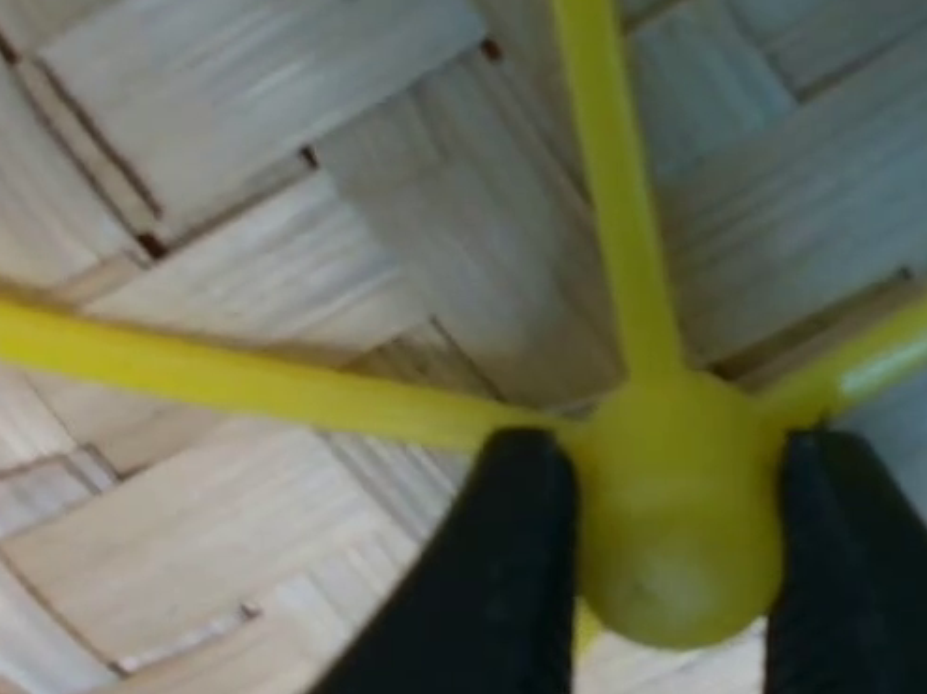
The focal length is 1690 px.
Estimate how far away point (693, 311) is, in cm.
12.5
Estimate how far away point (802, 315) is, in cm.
12.6
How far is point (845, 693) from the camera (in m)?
0.09
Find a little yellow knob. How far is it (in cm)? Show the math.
Pixel: (676, 448)
Opposite edges: (669, 378), (695, 648)
Span in the image = √((695 − 669)² + (648 − 378)²) = 271 px
Physical span ≈ 1.9 cm
Depth = focal length × physical span ÷ span in the image = 1690 × 1.9 ÷ 271 = 11.8 cm
